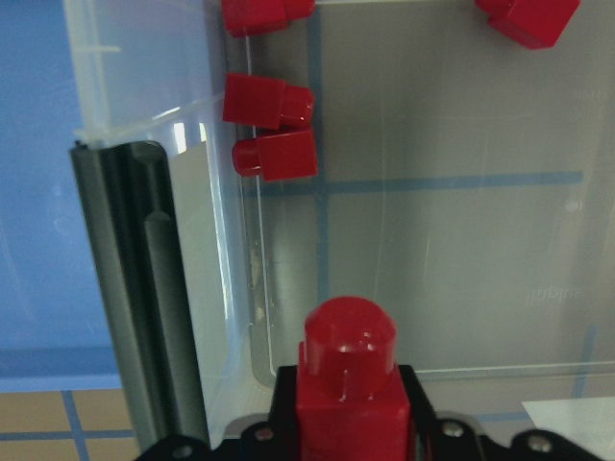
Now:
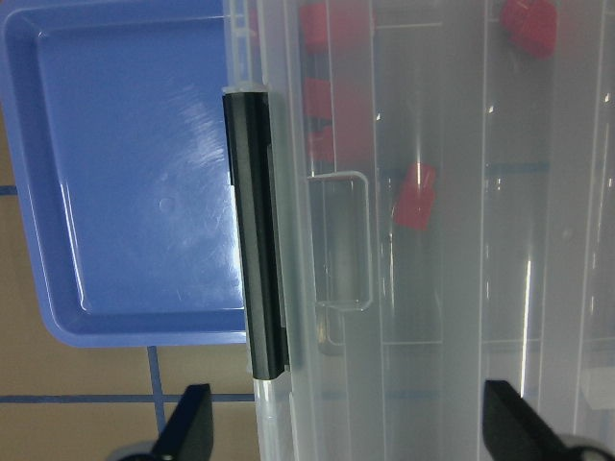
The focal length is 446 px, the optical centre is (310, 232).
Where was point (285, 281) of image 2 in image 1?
[185, 391]
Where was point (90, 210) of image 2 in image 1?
out of view
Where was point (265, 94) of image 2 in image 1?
[135, 147]
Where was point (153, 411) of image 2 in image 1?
[73, 447]
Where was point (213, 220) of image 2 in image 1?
hidden
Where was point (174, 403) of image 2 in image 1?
[98, 439]
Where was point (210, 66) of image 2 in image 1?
hidden
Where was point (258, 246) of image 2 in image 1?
[139, 356]
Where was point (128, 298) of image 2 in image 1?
[28, 332]
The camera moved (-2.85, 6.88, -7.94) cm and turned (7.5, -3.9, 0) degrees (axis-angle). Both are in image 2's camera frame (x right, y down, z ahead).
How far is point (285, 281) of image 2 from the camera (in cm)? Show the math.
Same point in image 1: (185, 391)
Lens distortion: small
Corrected for the turn = (185, 391) rotated by (-7.5, 3.9, 0) degrees = (211, 457)
Disparity in y = 457 − 281 = 176 px
Pixels from centre = 457 − 232 = 225 px
Depth = (focal length × move down − pixels from centre × move ahead) / disparity = (446 × 6.88 − 225 × (-7.94)) / 176 = (3068.48 − (-1786.5)) / 176 = 4854.98 / 176 = 27.6 cm
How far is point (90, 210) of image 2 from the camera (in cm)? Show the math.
Same point in image 1: out of view, so can't triangulate
Depth ≈ 44.8 cm
